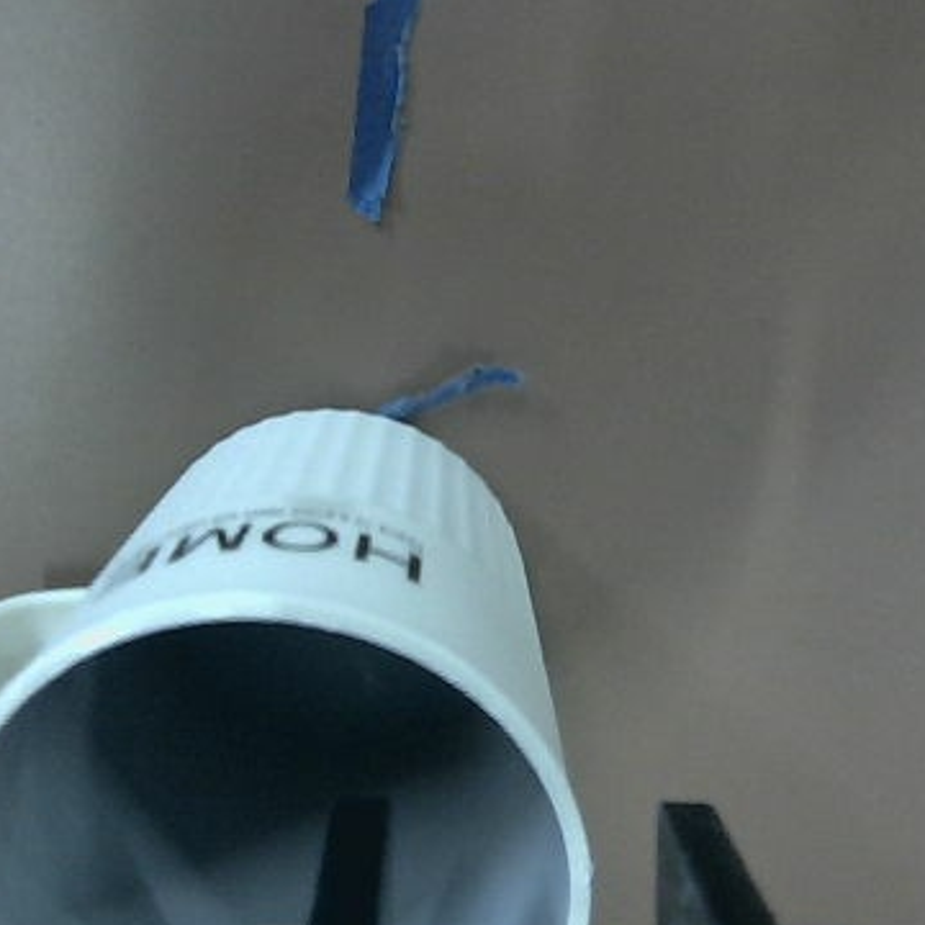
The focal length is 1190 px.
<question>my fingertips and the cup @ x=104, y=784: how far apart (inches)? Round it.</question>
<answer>3</answer>
